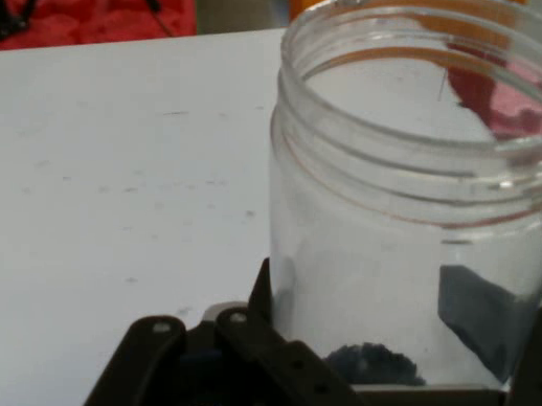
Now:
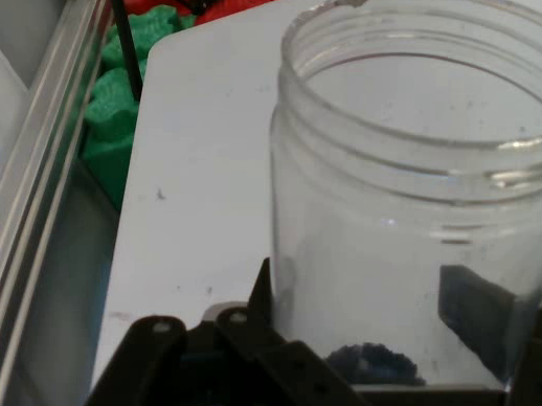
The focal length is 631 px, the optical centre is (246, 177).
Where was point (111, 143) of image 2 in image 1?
out of view
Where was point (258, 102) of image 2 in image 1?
[15, 144]
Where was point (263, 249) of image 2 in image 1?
out of view
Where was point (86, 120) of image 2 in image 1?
out of view
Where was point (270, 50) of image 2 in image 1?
[45, 94]
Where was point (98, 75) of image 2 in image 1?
out of view
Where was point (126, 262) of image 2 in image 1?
out of view
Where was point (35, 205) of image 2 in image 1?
out of view
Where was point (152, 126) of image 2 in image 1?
out of view
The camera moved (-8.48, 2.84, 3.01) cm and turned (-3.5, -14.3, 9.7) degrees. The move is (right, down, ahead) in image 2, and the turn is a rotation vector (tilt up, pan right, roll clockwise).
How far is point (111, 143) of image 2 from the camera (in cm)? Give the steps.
Same point in image 1: out of view, so can't triangulate
Depth: about 83.6 cm
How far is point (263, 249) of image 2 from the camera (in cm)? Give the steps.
Same point in image 1: out of view, so can't triangulate
Depth: about 49.2 cm
